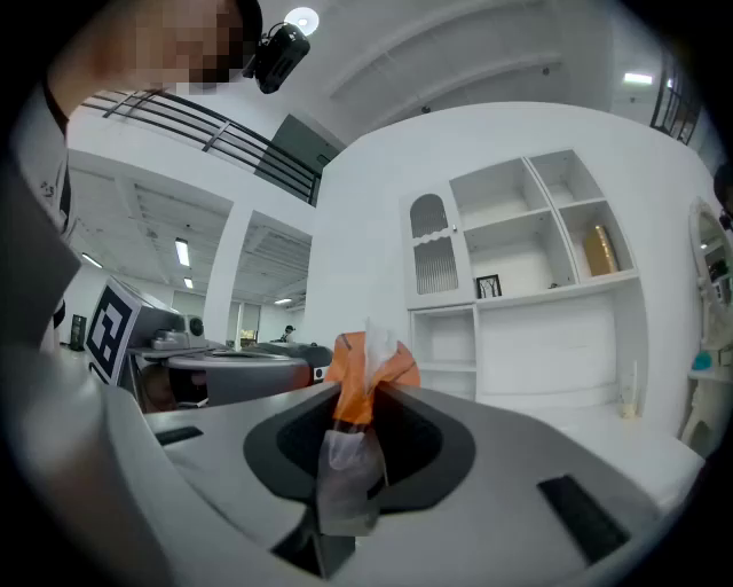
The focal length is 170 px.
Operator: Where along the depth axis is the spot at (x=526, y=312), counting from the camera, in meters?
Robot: The depth is 0.623 meters.
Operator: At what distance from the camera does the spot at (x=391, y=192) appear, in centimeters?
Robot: 133.1 centimeters or so.
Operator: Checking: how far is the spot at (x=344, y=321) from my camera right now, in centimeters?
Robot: Roughly 137.2 centimeters.
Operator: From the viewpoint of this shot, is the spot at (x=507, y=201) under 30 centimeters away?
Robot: no
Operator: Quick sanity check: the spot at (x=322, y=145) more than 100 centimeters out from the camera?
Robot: yes
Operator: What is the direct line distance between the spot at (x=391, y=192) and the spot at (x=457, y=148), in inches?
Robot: approx 24.9 inches
